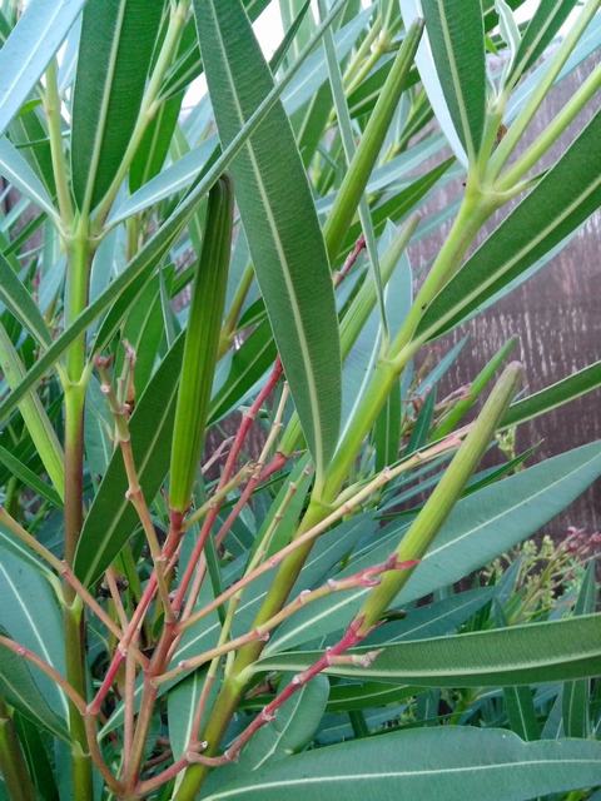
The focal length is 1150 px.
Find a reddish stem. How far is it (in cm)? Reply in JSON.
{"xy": [223, 482], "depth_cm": 42.9}
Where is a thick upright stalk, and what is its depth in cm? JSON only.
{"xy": [74, 505], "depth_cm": 43.6}
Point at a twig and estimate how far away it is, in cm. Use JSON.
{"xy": [328, 522], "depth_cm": 35.9}
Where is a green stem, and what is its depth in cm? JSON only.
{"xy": [336, 478], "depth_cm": 39.5}
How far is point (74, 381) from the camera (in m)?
0.44
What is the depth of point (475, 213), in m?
0.38
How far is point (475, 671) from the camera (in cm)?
35.6
